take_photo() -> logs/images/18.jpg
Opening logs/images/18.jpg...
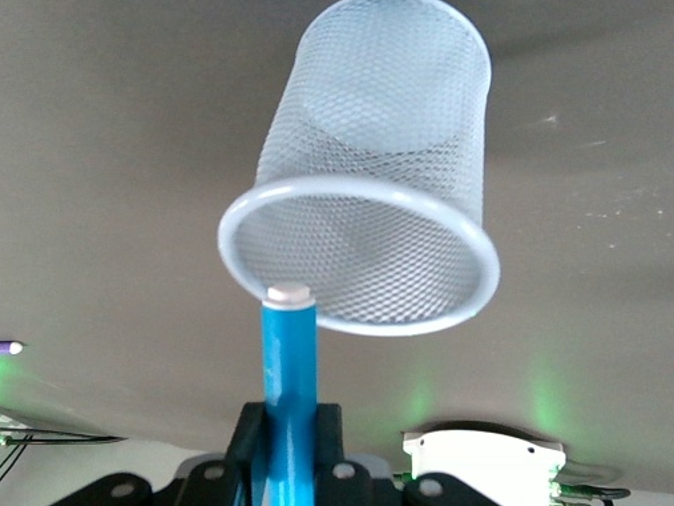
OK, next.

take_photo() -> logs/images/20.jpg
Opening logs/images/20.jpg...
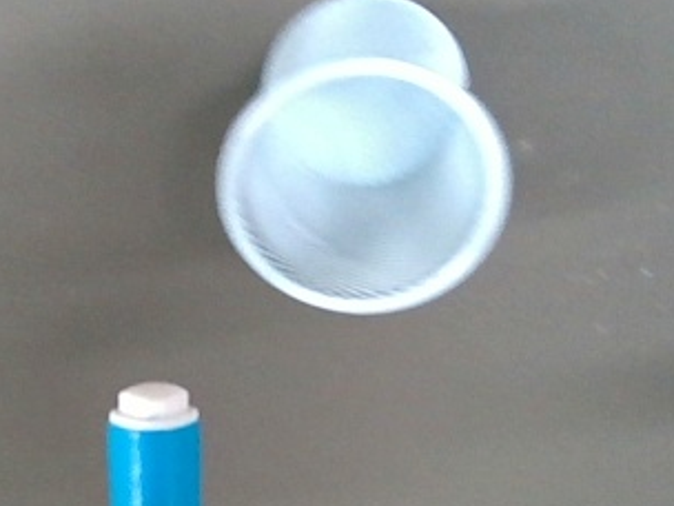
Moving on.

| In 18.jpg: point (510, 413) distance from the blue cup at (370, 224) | 399 mm. |
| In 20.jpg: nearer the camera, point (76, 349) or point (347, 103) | Point (347, 103). |
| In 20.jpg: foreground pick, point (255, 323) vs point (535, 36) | Point (535, 36). |
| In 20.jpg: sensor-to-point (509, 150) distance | 383 mm. |
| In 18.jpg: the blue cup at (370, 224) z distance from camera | 224 mm. |
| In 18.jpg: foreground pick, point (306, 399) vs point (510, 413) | Point (306, 399). |
